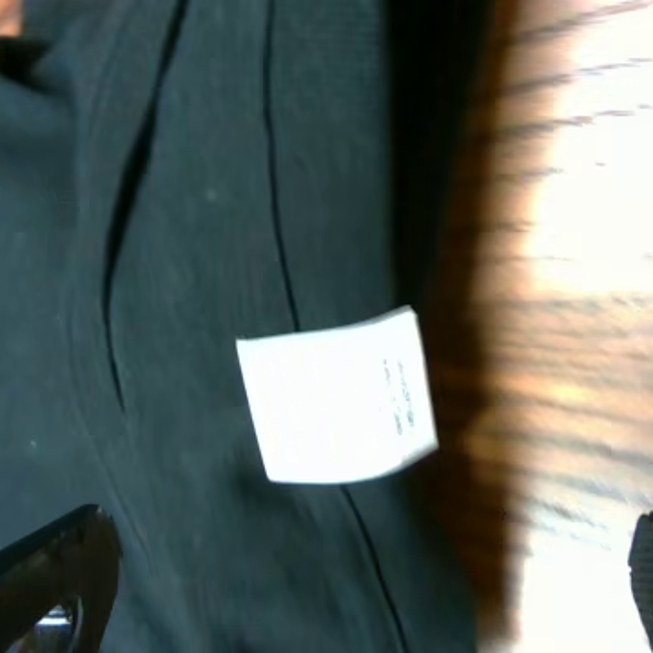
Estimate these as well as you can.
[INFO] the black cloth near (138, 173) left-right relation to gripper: Left
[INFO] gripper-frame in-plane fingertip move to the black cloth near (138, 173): Left: 4.9 cm, up: 4.9 cm
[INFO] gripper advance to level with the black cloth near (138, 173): 5.2 cm
